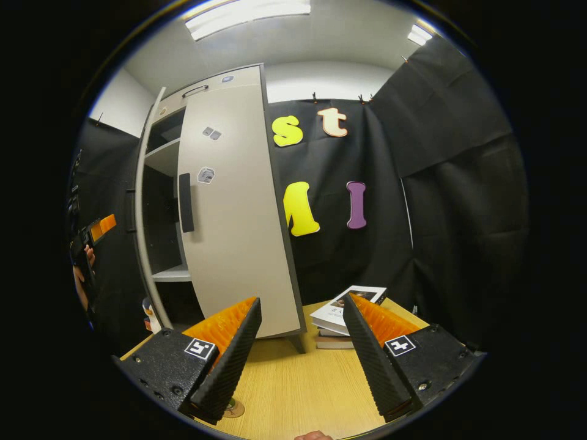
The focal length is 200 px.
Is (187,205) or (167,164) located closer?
(187,205)

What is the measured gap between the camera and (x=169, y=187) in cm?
80.6

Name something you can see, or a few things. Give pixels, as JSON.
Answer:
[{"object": "round coaster", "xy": [232, 407]}, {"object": "wooden table", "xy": [296, 379]}]

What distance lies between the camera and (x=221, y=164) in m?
0.421

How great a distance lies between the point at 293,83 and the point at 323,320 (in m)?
1.789

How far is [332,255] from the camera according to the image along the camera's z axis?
3.324ft

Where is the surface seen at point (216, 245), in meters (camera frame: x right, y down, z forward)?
(-0.171, 0.064, 0.399)

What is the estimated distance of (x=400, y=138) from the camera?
1.019 metres

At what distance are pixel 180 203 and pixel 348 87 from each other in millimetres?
1729

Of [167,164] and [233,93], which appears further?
[167,164]

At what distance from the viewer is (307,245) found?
0.987 m

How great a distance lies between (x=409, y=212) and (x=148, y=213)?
4.665ft

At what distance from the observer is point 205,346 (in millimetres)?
65

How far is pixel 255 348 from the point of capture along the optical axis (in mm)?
508

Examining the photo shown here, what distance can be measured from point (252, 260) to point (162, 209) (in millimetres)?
618

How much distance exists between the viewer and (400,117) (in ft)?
3.113

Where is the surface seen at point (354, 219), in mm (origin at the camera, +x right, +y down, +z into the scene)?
(340, -3, 1035)

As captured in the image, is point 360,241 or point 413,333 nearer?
point 413,333
